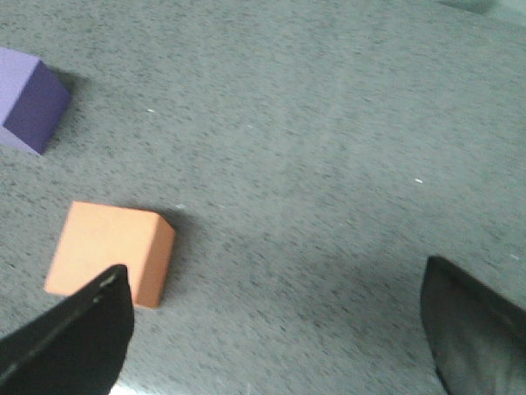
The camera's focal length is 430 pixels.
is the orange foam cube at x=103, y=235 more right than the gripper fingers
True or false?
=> false
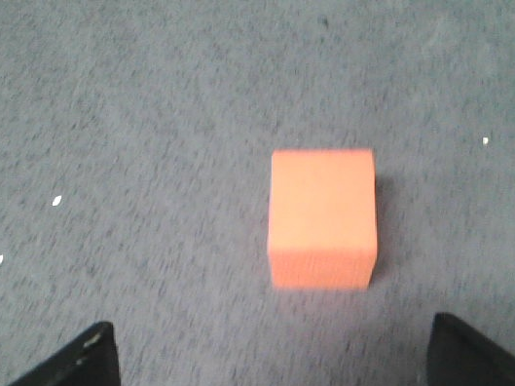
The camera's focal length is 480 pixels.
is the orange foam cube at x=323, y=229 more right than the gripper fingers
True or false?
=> true
